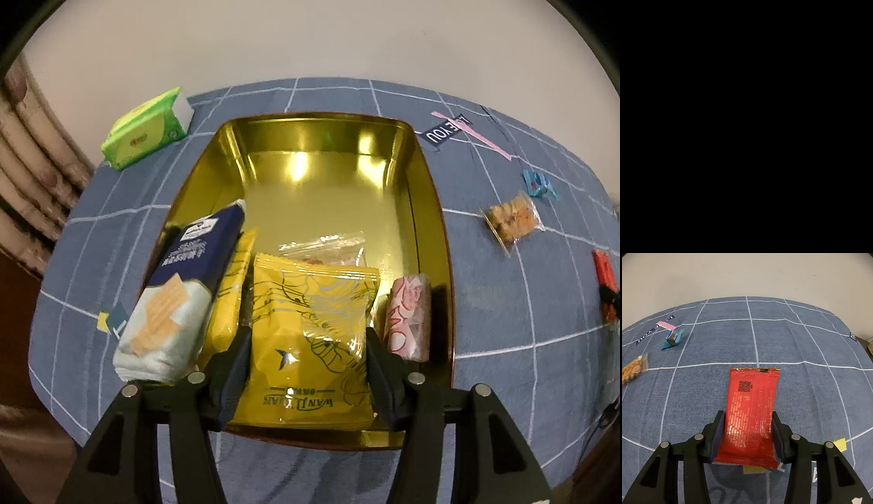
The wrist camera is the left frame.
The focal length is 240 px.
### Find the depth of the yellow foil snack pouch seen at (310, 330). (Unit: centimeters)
10.4

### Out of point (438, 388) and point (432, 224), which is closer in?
point (438, 388)

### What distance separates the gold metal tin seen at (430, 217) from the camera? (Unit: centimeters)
13.9

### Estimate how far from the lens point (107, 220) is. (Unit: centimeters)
21.9

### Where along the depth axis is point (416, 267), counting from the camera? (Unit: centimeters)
16.1

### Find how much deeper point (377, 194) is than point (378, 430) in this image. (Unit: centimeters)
8.1

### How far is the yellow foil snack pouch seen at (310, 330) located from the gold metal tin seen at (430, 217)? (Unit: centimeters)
10.7

